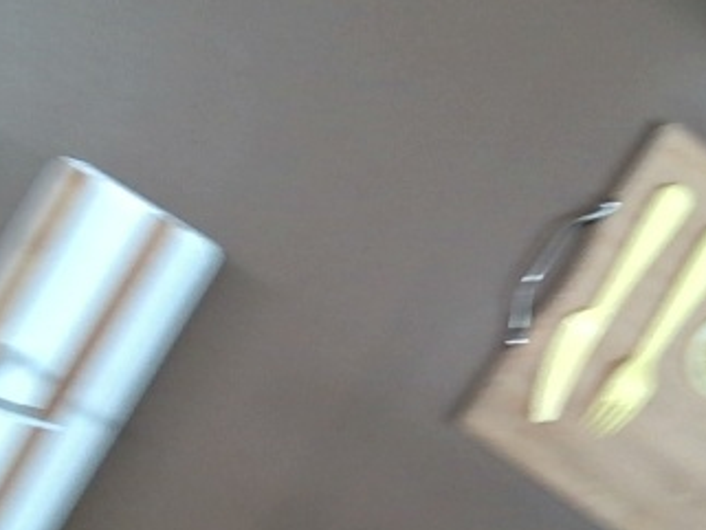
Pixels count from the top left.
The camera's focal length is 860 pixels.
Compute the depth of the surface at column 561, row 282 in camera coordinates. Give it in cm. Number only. 55.6
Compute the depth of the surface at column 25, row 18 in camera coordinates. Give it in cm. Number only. 52.0
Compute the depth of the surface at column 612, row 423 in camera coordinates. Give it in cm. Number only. 55.5
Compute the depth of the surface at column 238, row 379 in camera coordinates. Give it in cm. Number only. 53.9
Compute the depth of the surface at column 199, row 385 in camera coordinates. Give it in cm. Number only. 53.5
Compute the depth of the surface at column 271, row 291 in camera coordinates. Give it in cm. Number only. 54.0
